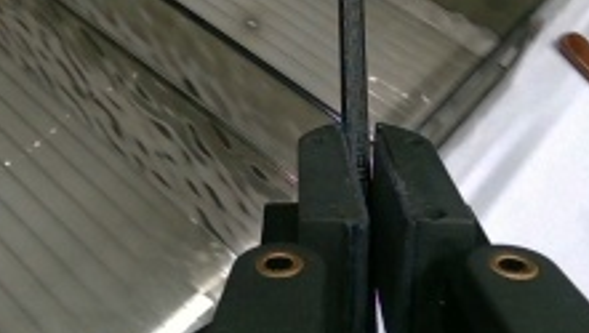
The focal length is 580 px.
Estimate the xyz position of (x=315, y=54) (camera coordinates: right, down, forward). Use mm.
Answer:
(12, -60, 307)

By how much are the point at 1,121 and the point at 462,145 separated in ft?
0.708

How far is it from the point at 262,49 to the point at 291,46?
1.6 cm

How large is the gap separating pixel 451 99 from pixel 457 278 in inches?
5.22

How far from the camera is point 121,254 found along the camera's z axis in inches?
9.11

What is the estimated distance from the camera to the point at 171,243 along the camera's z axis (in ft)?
0.772

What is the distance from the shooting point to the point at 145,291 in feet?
0.733

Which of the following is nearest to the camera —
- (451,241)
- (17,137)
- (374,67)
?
(451,241)

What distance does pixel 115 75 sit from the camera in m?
0.210

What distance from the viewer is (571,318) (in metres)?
0.062

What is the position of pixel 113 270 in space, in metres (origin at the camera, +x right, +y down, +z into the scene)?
(-0.070, 0.040, 0.227)

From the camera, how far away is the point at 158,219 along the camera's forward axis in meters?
0.241

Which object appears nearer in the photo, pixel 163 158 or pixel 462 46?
pixel 163 158

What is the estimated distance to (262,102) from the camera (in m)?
0.210

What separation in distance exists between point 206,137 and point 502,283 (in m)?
0.136

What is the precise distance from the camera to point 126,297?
0.728ft

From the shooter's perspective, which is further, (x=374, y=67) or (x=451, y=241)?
(x=374, y=67)
